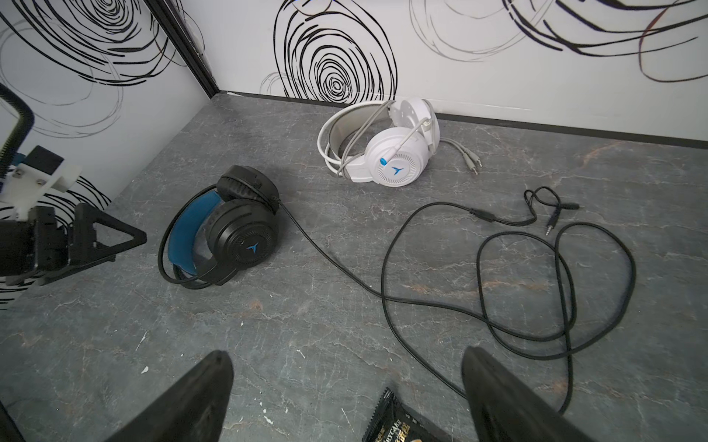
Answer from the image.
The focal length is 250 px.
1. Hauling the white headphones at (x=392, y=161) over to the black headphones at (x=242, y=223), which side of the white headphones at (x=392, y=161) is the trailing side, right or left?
right
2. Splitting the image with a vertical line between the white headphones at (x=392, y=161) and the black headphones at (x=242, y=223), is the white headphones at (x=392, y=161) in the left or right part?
right
